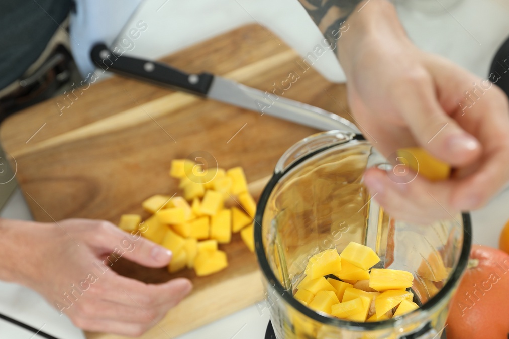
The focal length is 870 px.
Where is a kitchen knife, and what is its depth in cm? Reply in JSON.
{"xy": [218, 91], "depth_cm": 90.6}
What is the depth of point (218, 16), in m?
0.993
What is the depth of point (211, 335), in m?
0.822
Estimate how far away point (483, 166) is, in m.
0.556
